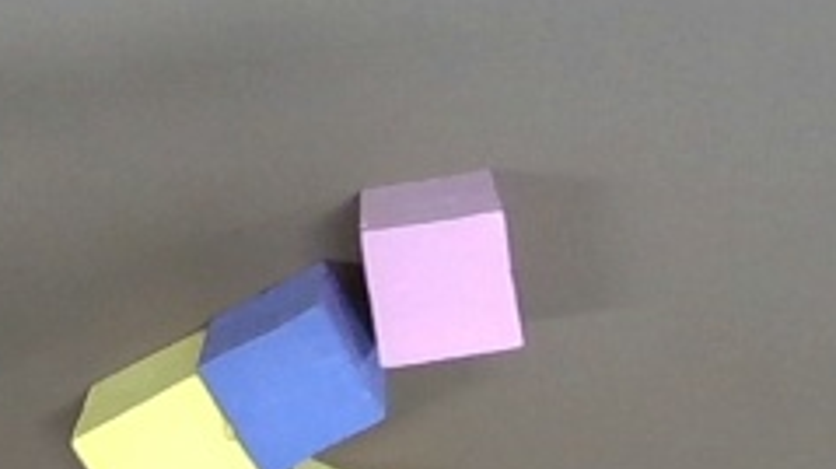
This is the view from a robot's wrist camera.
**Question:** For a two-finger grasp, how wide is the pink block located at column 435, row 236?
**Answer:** 5.8 cm

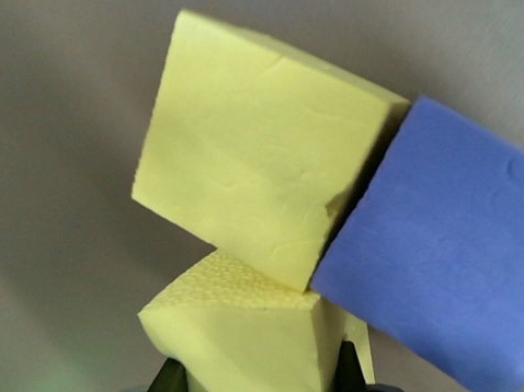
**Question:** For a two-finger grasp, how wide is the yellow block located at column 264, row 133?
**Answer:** 6.0 cm

